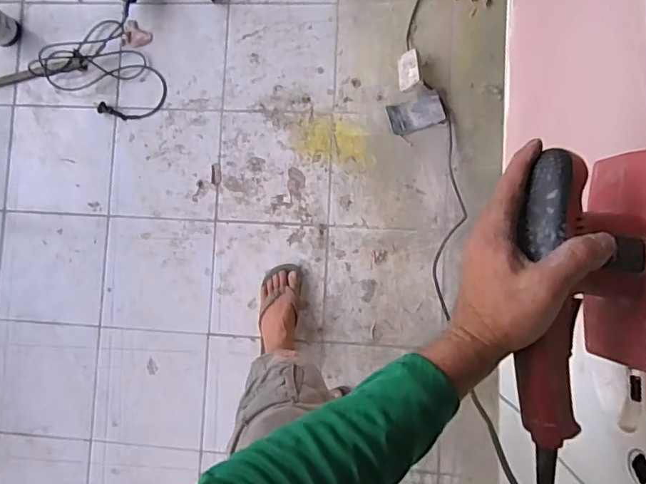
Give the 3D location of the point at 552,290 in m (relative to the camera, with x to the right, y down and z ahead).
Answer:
(0.157, 0.033, 0.358)

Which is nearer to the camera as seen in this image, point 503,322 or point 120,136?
point 503,322

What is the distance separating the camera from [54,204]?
140.7 centimetres

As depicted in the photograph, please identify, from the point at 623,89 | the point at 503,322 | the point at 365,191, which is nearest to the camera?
the point at 503,322

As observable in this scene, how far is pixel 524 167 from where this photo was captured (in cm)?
40.9

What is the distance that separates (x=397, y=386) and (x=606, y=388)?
299 mm

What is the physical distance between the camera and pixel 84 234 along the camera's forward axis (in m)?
1.41

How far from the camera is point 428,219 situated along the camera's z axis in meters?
1.36

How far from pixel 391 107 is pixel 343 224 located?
34.3 centimetres

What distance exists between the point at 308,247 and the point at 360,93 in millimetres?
446

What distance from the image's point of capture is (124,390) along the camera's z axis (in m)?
1.43

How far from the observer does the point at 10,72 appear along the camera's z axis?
1.42 m

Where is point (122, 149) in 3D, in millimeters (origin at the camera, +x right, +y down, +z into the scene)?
(-576, -266, 1406)

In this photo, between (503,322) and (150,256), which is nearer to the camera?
(503,322)

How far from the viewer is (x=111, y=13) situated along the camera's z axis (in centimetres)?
148.2

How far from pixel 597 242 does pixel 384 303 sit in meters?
1.00

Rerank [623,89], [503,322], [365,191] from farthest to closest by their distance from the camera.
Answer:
[365,191] → [623,89] → [503,322]

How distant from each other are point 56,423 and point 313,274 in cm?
87.1

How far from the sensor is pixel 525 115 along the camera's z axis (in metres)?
0.84

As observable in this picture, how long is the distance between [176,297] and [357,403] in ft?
3.64

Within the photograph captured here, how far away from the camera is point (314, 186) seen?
4.488ft

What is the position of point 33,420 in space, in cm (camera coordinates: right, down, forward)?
(-85.3, 52.5, 146.5)
